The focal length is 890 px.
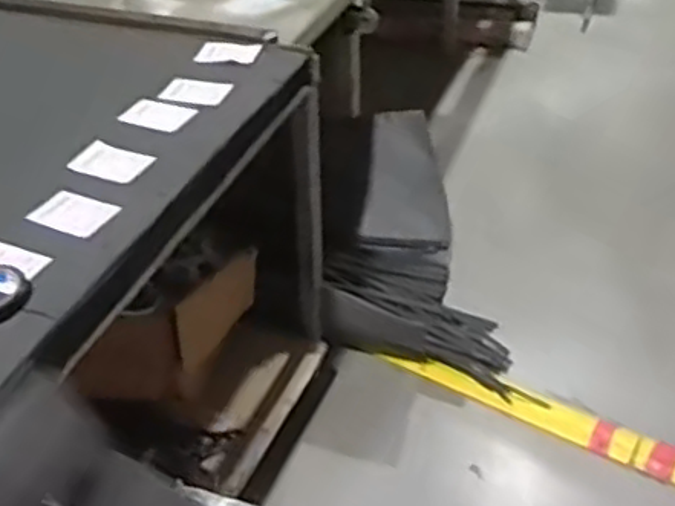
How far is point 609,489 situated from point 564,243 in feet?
2.739

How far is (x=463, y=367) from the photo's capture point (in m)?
2.090

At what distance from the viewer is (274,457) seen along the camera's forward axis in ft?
5.813

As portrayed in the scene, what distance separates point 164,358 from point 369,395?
1.816 ft

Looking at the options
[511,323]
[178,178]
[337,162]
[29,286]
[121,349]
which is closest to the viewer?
[29,286]

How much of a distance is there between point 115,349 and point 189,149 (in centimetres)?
51.0

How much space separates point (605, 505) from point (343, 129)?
1.135 metres

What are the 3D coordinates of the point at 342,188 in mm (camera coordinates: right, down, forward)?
(11, -185, 2534)

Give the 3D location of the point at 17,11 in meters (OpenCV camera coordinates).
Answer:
(-0.675, -0.510, 1.787)

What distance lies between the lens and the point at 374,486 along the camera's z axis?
1.899 m

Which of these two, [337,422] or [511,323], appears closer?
[337,422]

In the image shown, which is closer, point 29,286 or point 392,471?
point 29,286

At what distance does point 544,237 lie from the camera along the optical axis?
2.582 m

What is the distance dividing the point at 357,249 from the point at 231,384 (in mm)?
683

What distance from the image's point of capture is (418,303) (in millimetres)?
2241

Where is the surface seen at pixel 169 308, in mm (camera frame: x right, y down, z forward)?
(-319, 104, 1664)

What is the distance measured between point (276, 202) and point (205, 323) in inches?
11.52

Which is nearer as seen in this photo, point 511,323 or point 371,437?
point 371,437

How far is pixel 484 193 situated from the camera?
106.18 inches

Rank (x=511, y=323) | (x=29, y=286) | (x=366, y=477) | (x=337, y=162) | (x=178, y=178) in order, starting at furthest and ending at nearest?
(x=337, y=162)
(x=511, y=323)
(x=366, y=477)
(x=178, y=178)
(x=29, y=286)

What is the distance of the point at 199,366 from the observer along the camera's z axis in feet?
5.878

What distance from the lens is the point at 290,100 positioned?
1502 millimetres

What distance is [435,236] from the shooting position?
2372mm
